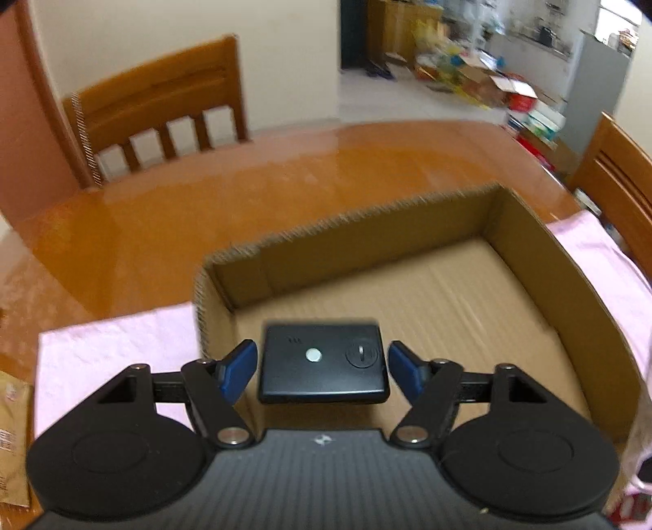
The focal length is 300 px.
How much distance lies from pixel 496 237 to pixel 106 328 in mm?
372

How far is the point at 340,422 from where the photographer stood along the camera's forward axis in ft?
0.58

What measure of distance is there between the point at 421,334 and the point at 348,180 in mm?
203

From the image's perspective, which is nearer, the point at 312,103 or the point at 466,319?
the point at 466,319

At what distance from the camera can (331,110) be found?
1.84 m

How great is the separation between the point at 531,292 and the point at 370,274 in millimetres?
146

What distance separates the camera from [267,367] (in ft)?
0.47

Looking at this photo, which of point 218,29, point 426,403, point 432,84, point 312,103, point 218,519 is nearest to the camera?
point 218,519

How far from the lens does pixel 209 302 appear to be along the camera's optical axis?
175 millimetres

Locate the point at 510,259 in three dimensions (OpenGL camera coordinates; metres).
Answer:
(0.171, 0.013, -0.238)

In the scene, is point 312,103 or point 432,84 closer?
point 312,103

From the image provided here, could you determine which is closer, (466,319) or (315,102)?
(466,319)

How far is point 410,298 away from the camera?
232 millimetres

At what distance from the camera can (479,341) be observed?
8.10 inches

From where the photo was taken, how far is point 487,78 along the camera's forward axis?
2.09 m

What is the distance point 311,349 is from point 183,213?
24.8cm

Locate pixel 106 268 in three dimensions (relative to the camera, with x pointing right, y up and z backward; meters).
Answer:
(-0.235, 0.006, -0.270)

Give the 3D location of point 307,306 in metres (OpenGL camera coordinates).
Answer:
(-0.011, -0.024, -0.230)

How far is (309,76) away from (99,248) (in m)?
1.78

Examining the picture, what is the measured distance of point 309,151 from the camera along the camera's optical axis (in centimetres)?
37.8

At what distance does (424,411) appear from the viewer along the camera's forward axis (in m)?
0.07

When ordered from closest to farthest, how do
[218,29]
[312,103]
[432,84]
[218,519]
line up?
[218,519] < [218,29] < [312,103] < [432,84]

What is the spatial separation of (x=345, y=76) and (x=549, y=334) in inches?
127.45
